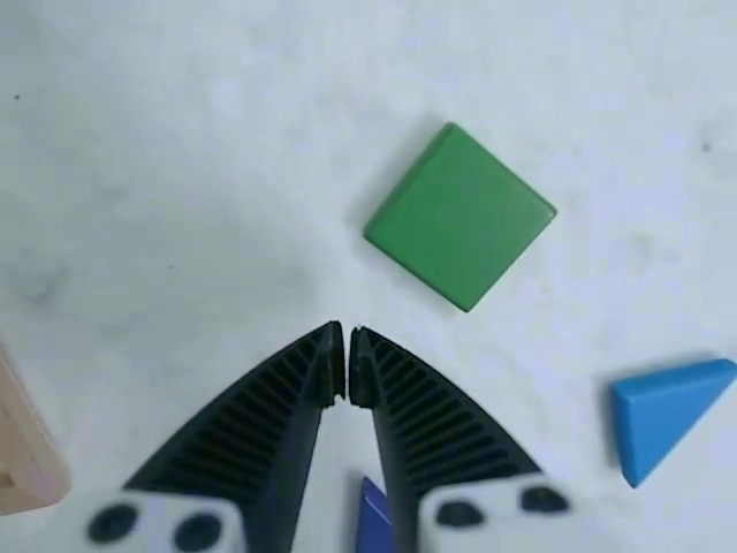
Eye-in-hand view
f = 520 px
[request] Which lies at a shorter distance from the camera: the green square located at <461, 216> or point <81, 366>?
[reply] The green square located at <461, 216>.
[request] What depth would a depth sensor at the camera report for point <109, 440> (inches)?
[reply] 6.5 inches.
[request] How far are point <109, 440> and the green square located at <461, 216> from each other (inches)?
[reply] 5.1 inches.
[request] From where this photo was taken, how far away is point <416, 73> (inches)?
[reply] 5.3 inches.
